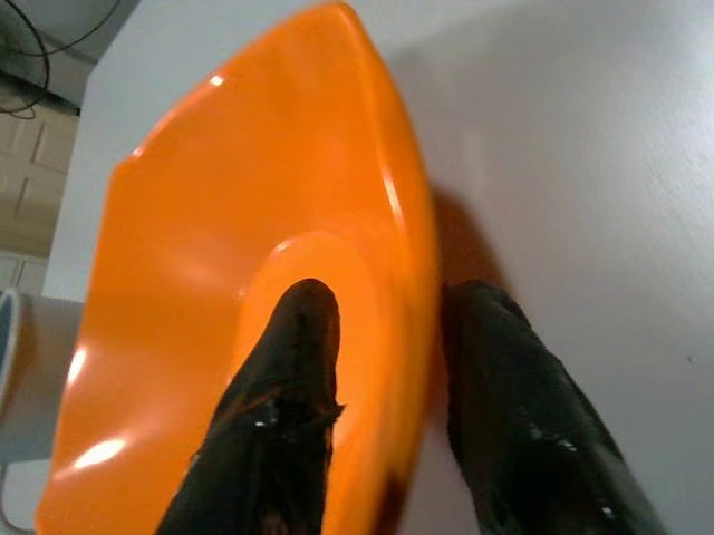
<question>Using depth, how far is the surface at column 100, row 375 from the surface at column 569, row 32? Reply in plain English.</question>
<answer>Between the surface at column 100, row 375 and the surface at column 569, row 32, the distance is 9.5 in.</answer>
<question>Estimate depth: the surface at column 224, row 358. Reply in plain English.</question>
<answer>From the lens, the surface at column 224, row 358 is about 8.5 in away.</answer>
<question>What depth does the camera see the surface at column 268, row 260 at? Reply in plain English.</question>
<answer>The picture puts the surface at column 268, row 260 at a depth of 8.2 in.</answer>
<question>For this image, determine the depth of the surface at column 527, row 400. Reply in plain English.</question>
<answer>The camera's distance to the surface at column 527, row 400 comes out to 2.5 in.</answer>
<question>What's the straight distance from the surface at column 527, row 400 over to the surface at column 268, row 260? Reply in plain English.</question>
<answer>distance from the surface at column 527, row 400 to the surface at column 268, row 260 is roughly 6.3 in</answer>
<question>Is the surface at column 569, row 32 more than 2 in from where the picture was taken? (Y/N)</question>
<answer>Y.</answer>
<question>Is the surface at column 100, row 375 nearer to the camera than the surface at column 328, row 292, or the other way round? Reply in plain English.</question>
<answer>Looking at the surface at column 328, row 292 and the surface at column 100, row 375, what sits nearer the lens is the surface at column 328, row 292.</answer>
